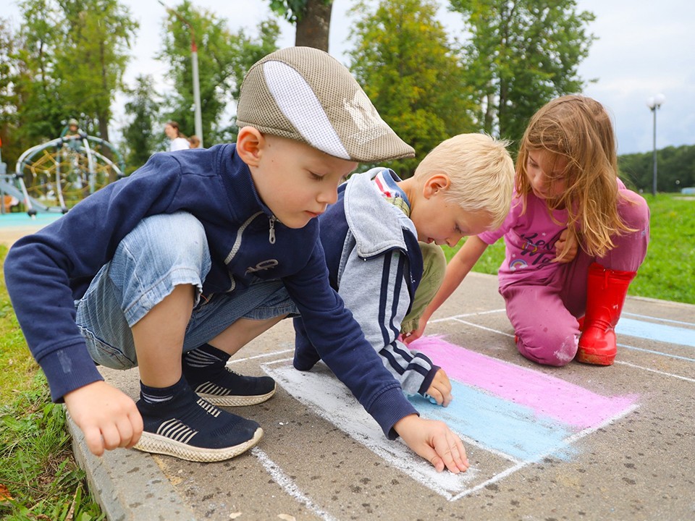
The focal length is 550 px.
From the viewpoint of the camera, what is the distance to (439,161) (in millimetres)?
1978

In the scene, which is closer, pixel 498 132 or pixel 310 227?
pixel 310 227

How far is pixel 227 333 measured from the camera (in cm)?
176

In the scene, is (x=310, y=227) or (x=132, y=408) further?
(x=310, y=227)

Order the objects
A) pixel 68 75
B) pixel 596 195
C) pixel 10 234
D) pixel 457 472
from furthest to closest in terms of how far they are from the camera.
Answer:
pixel 68 75 > pixel 10 234 > pixel 596 195 > pixel 457 472

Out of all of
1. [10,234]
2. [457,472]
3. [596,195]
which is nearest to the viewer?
[457,472]

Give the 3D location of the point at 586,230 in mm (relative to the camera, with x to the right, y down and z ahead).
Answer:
(987, -124, 2285)

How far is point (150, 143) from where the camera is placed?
29.0 meters

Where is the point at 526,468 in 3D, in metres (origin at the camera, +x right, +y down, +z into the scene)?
(0.46, 0.54, 1.43)

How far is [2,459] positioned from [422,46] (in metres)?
23.9

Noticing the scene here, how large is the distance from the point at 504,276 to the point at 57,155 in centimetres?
1303

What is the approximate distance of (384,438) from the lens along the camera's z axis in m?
1.58

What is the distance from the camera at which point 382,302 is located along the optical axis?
175 cm

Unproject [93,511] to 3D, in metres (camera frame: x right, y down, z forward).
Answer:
(-0.63, 0.63, 1.38)

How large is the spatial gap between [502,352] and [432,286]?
1.74ft

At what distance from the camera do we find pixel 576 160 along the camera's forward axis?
2252 mm

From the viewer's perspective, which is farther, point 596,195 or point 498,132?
point 498,132

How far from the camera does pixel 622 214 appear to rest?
2361mm

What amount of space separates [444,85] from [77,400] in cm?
2486

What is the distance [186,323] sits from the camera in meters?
1.33

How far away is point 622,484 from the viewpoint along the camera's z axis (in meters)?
1.35

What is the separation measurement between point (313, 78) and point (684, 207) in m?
9.51

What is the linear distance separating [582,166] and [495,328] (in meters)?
0.99
